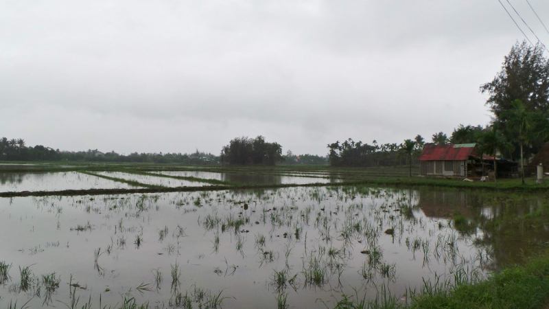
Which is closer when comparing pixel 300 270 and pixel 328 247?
pixel 300 270

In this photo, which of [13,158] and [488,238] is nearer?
[488,238]

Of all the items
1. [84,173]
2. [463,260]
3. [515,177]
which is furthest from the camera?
[84,173]

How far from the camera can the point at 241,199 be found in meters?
13.5

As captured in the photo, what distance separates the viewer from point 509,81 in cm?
2686

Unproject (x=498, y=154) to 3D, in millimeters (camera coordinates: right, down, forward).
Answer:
(21506, 33, 29547)

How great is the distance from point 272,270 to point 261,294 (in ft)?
2.86

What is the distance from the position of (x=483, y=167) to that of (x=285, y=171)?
2268 cm

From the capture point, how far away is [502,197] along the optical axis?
47.6 ft

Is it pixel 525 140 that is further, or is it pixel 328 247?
pixel 525 140

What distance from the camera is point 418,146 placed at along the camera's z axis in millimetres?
56188

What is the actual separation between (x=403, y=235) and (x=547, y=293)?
150 inches

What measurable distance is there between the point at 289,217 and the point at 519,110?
54.4ft

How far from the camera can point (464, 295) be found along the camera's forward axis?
11.8 ft

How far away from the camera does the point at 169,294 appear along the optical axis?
13.8ft

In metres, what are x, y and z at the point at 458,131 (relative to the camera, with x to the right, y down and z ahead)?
(19.02, -2.38, 31.89)

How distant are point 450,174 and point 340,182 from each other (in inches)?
357

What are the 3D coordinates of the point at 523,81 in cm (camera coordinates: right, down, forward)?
(2161, -633, 2667)

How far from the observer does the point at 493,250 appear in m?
6.07

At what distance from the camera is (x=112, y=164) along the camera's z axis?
58.4 meters

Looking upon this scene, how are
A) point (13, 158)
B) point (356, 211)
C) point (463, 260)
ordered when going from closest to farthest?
point (463, 260) → point (356, 211) → point (13, 158)

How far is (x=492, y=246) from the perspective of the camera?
632cm

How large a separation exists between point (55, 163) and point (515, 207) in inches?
2443
